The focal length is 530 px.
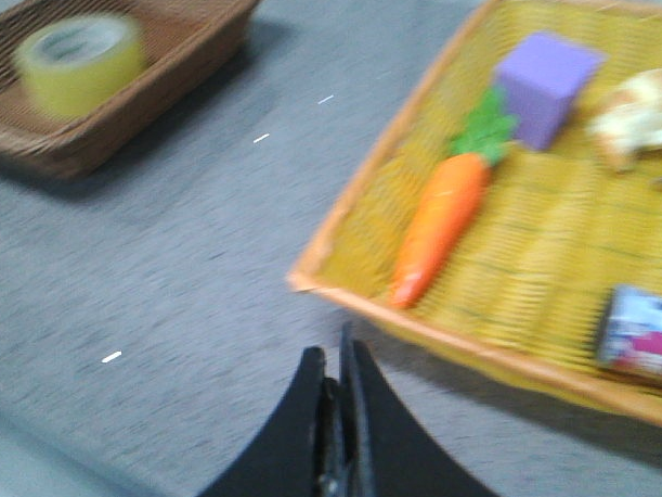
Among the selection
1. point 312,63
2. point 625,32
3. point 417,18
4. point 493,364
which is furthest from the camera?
point 417,18

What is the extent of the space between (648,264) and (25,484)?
412 millimetres

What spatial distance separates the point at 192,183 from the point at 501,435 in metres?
0.316

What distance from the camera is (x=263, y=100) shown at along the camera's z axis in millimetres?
552

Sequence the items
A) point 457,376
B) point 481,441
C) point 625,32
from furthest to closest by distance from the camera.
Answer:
point 625,32 → point 457,376 → point 481,441

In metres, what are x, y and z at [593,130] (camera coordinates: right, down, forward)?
(0.211, -0.095, 0.432)

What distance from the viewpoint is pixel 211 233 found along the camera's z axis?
423mm

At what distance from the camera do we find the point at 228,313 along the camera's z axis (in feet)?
1.213

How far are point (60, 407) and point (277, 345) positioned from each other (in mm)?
136

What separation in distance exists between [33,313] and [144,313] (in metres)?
0.080

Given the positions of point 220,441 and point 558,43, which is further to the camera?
point 558,43

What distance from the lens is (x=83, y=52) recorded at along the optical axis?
535 millimetres

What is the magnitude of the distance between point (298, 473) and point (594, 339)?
11.73 inches

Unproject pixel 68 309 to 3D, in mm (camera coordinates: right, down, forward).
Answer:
(-185, 43, 378)

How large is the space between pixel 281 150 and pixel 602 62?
1.001 feet

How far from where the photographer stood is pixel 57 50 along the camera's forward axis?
524mm

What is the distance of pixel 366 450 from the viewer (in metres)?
0.075

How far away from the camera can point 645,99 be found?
1.345ft

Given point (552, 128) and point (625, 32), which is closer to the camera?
point (552, 128)

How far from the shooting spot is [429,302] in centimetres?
35.7

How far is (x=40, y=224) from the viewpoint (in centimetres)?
43.9

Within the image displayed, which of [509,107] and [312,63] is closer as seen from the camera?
[509,107]

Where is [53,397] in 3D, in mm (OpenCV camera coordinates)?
(-171, 92, 332)
